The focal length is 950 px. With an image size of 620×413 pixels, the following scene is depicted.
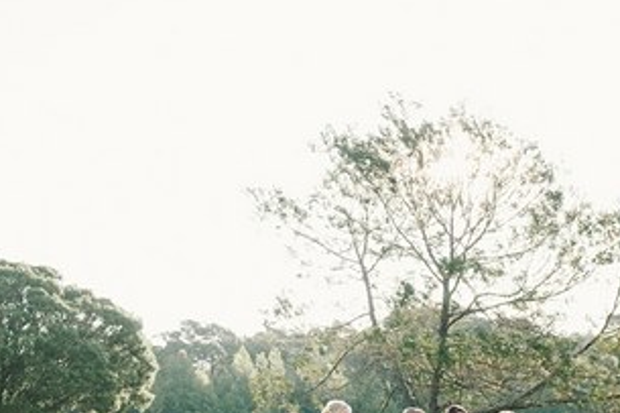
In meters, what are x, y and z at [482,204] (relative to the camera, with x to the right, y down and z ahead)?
(2.97, -0.01, 16.67)

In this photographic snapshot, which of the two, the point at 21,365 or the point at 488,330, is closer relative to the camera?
the point at 488,330

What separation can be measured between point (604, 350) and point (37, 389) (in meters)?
15.5

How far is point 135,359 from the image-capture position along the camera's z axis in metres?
27.1

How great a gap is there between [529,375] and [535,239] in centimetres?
233

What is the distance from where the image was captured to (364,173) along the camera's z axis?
671 inches

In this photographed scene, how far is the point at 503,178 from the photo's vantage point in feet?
55.0

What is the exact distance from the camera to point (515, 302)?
16.5m

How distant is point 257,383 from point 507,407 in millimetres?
4730

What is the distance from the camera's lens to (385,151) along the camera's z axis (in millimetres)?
17066

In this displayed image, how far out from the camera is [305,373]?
1783 centimetres

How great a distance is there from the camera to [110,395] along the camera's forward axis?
25585 millimetres

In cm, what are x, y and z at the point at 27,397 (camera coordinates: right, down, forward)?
(-766, 517, 2513)

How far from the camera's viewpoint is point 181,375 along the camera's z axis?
200 feet

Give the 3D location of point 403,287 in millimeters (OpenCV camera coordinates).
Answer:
(1638, 1441, 16793)

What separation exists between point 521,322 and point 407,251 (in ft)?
7.60

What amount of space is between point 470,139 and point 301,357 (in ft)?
16.8

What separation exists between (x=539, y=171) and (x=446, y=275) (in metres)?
2.43

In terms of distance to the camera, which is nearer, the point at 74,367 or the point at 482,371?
the point at 482,371

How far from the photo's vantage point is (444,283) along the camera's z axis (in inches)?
646
